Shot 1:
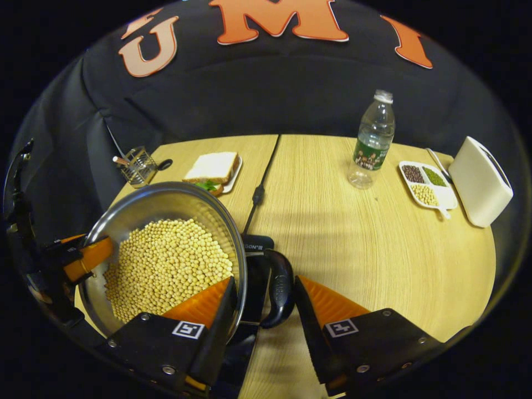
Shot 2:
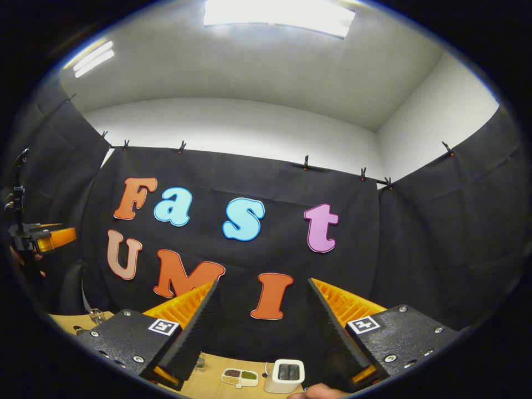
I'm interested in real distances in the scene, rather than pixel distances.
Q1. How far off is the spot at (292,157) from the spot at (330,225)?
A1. 133.6 centimeters

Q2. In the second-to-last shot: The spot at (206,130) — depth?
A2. 65.0 centimeters

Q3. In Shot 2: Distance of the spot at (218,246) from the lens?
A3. 71.0 centimeters

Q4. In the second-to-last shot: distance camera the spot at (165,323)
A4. 5.9 centimeters

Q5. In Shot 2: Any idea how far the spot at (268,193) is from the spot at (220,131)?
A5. 162.8 centimeters

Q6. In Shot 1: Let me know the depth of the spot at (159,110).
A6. 55.4 centimeters

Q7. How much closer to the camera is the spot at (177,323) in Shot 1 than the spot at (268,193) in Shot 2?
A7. 74.9 centimeters

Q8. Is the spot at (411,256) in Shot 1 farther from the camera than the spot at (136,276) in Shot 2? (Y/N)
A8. N

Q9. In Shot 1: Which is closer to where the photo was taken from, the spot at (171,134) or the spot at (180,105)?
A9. the spot at (180,105)

